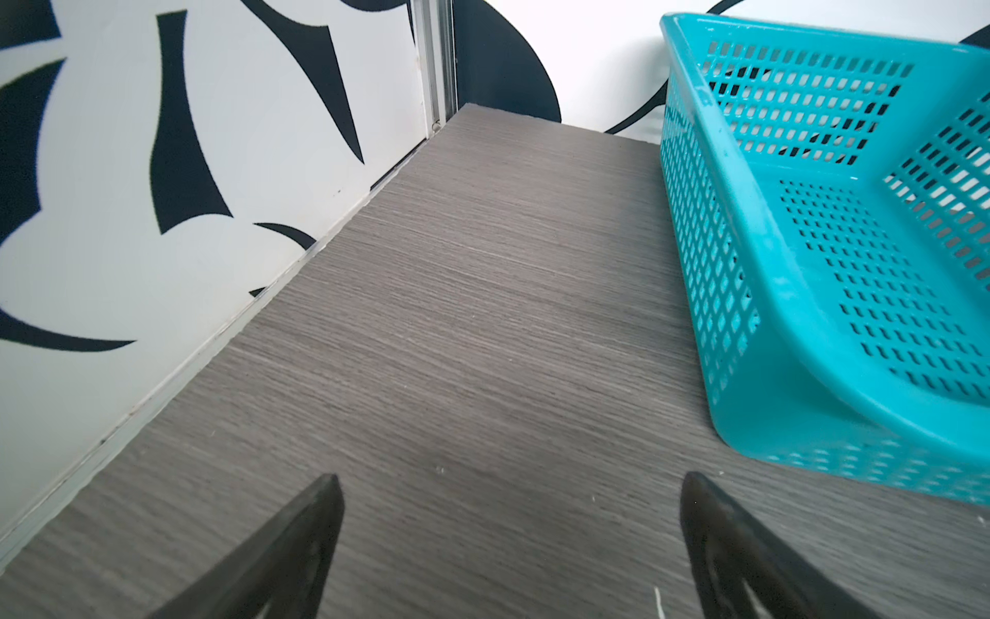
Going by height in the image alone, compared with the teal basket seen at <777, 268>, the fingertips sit lower.
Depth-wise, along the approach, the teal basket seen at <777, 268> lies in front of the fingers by 38 millimetres.
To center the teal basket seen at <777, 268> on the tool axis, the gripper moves 86 millimetres to the right and 47 millimetres up.
